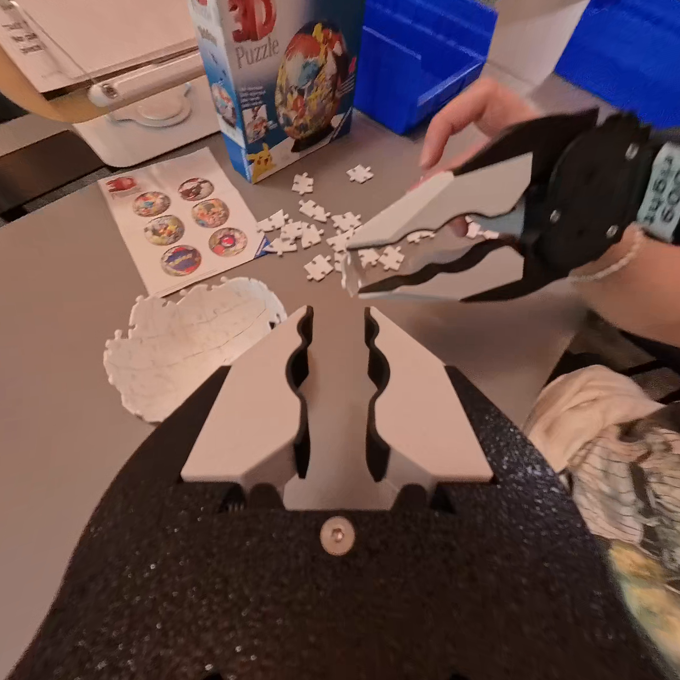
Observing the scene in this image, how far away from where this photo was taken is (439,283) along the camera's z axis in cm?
17.2

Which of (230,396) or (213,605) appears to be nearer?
(213,605)

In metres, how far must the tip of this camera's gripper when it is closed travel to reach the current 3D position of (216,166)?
0.383

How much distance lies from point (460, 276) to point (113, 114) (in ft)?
1.790

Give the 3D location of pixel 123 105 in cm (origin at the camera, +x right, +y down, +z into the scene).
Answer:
(-23.0, -25.0, 30.3)

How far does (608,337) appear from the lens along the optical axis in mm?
1165

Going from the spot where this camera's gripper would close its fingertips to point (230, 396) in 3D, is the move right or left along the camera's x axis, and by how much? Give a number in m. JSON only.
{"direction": "left", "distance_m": 0.032}

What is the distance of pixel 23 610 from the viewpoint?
208 millimetres

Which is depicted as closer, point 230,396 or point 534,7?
point 230,396

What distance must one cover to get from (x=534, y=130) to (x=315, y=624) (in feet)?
0.648

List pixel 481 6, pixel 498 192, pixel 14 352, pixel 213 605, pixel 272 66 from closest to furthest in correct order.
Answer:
pixel 213 605 → pixel 498 192 → pixel 14 352 → pixel 272 66 → pixel 481 6

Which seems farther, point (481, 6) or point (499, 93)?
point (481, 6)

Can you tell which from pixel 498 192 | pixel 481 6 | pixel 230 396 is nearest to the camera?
pixel 230 396

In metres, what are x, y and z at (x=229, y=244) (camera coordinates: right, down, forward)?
(-0.136, -0.117, 0.352)

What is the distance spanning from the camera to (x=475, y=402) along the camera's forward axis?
82mm

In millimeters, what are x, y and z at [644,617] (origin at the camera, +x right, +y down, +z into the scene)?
(248, 226, 232)

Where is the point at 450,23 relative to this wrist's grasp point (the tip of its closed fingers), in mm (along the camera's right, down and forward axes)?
(183, -510, 320)

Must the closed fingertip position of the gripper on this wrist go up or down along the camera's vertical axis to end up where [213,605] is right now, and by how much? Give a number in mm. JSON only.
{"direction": "down", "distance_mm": 54}

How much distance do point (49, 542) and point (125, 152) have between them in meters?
0.456

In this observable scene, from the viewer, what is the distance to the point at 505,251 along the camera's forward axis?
0.168 meters

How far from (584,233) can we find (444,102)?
1.503ft

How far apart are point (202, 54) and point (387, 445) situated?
41.4 centimetres

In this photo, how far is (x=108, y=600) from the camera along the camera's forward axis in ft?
0.145

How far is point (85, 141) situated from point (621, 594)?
78.1 centimetres

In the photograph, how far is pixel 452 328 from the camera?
0.333 metres

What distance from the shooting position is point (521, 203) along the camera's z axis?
0.172m

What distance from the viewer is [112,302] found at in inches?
12.14
